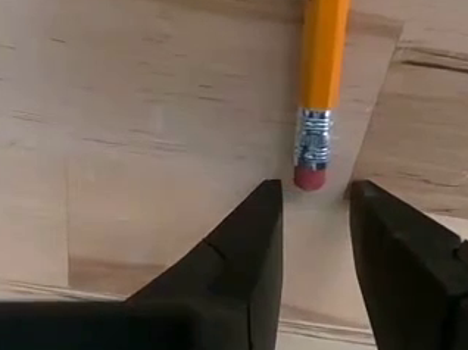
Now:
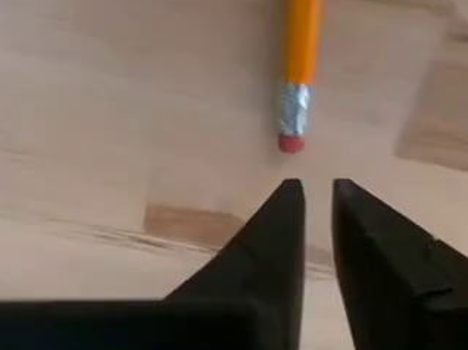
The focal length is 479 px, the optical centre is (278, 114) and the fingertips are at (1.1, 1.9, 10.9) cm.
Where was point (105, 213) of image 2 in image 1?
[22, 268]
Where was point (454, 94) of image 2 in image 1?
[411, 128]
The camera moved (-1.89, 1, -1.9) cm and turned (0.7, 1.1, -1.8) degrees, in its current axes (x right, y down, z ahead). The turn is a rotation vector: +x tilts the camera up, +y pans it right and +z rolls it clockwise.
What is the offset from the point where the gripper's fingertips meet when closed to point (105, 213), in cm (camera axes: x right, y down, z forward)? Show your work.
Match in image 1: (22, 268)
Lens distortion: small
Corrected for the turn = (22, 268) rotated by (-0.7, -1.1, 1.8) degrees = (4, 268)
Shift in x = 4 - 105 = -101 px
Pixels from centre = 4 - 278 = -274 px
Depth = (focal length × move right - pixels from centre × move ahead) / shift = (479 × (-1.89) - (-274) × (-1.9)) / (-101) = (-905.31 - 520.6) / (-101) = -1425.91 / (-101) = 14.1 cm
Right of the camera = (x - centre x) × depth / focal length = (105 - 278) × 14.1 / 479 = -5.1 cm
Down from the camera = (y - centre y) × depth / focal length = (213 - 114) × 14.1 / 479 = 2.9 cm
Offset = (right, down, depth) - fingertips = (-5.1, 2.9, 14.1) - (1.1, 1.9, 10.9) = (-6.2, 1.0, 3.2) cm
Would closing now pinch that exact spot? no
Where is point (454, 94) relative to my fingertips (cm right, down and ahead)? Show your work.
Match in image 1: (411, 128)
Lens distortion: small
Corrected for the turn = (411, 128) rotated by (-0.7, -1.1, 1.8) degrees = (401, 138)
Shift in x = 401 - 454 = -53 px
Pixels from centre = 401 - 278 = 123 px
Depth = (focal length × move right - pixels from centre × move ahead) / shift = (479 × (-1.89) - 123 × (-1.9)) / (-53) = (-905.31 - (-233.7)) / (-53) = -671.61 / (-53) = 12.7 cm
Right of the camera = (x - centre x) × depth / focal length = (454 - 278) × 12.7 / 479 = 4.7 cm
Down from the camera = (y - centre y) × depth / focal length = (94 - 114) × 12.7 / 479 = -0.5 cm
Offset = (right, down, depth) - fingertips = (4.7, -0.5, 12.7) - (1.1, 1.9, 10.9) = (3.6, -2.4, 1.8) cm
Would closing now pinch that exact spot? no
